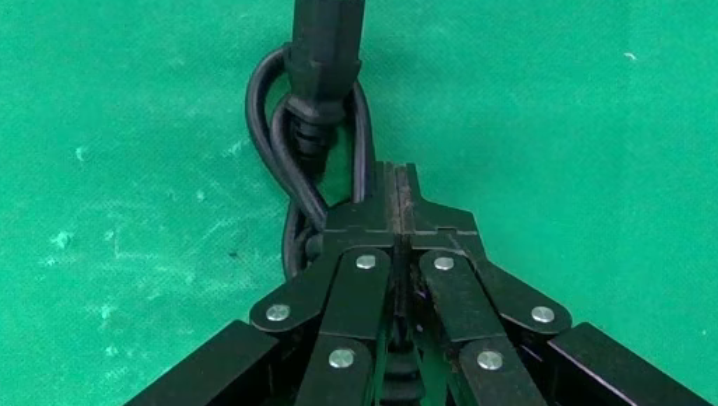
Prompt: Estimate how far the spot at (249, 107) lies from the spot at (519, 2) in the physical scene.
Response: Roughly 10.0 centimeters.

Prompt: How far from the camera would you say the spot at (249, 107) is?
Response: Roughly 19.6 centimeters from the viewpoint.

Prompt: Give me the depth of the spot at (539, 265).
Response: Its depth is about 21.9 centimeters.

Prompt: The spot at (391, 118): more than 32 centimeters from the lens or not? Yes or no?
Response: No

